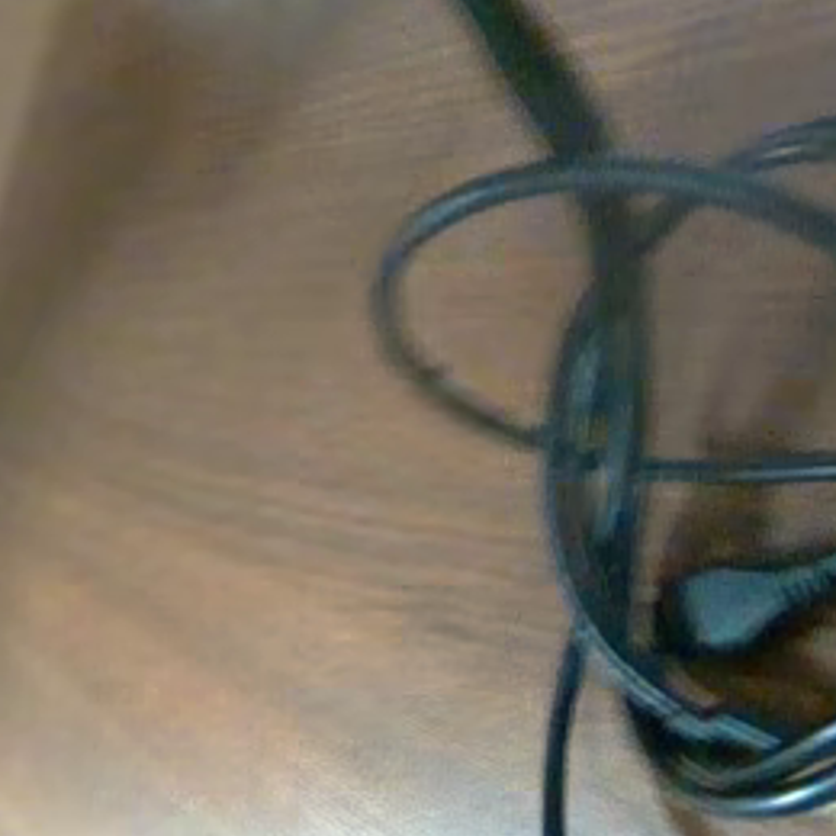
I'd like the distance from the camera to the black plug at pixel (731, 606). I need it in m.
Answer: ~0.234 m.
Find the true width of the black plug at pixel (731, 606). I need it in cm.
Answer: ~2.0 cm.
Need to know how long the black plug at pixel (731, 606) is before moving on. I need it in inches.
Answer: ~1.4 in.
